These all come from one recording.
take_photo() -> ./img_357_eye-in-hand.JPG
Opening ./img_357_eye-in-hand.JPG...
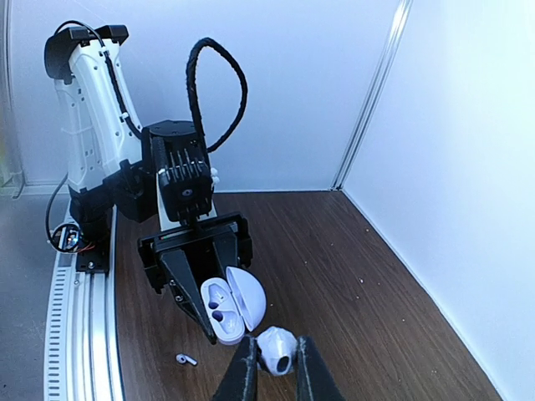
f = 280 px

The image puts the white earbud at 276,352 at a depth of 8 cm.
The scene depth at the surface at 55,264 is 43 cm.
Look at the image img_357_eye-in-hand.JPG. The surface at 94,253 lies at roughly 48 cm from the camera.
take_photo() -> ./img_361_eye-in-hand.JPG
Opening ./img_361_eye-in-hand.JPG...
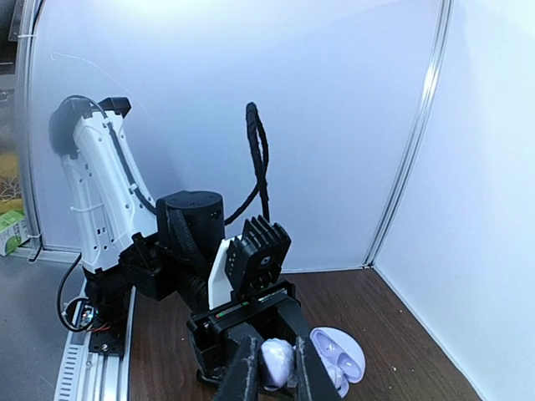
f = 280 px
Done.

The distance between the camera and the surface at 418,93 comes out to 71 cm.
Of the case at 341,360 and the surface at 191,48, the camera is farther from the surface at 191,48.
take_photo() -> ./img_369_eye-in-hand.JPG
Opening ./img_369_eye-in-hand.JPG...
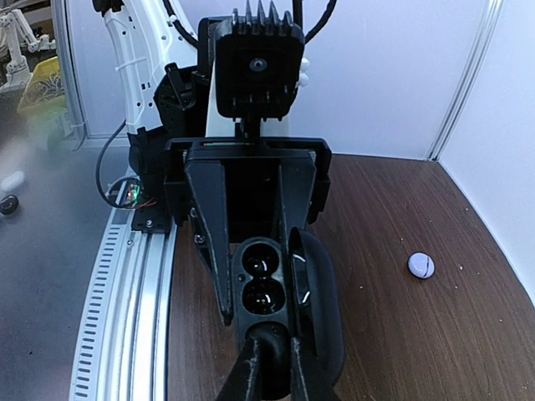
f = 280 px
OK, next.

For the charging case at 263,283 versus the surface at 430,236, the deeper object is the surface at 430,236.
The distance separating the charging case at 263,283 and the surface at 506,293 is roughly 60 cm.
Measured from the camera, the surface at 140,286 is 37 cm away.
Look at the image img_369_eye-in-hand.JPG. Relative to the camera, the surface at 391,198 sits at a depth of 59 cm.
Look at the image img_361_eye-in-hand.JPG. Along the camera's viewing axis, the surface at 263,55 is 56 cm out.
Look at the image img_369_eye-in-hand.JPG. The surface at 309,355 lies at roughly 8 cm from the camera.
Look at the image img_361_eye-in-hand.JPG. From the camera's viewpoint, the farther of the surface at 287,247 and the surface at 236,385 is the surface at 287,247.
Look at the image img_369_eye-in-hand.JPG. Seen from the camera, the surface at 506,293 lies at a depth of 42 cm.
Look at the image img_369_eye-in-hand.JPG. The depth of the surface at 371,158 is 70 cm.
